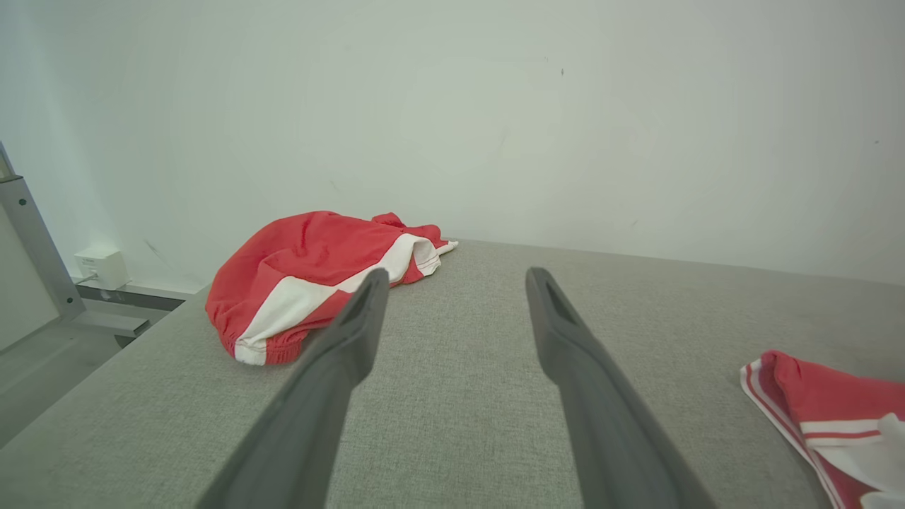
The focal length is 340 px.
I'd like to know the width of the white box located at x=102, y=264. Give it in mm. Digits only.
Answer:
105
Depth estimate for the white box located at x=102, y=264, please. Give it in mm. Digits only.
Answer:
772
